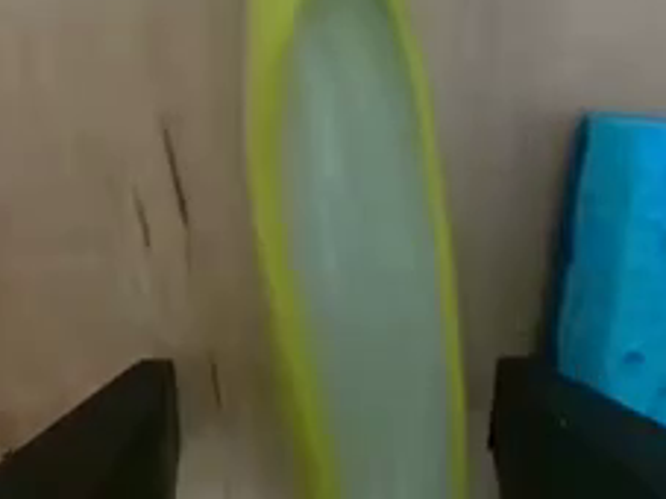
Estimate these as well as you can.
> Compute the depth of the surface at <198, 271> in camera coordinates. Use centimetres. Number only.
10.6
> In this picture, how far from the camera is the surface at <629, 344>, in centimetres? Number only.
10.4
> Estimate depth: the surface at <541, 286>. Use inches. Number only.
4.6
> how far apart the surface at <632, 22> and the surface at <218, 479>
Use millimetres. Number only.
72
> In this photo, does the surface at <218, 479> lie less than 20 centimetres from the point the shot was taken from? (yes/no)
Yes.
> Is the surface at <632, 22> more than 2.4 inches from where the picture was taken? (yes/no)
Yes.
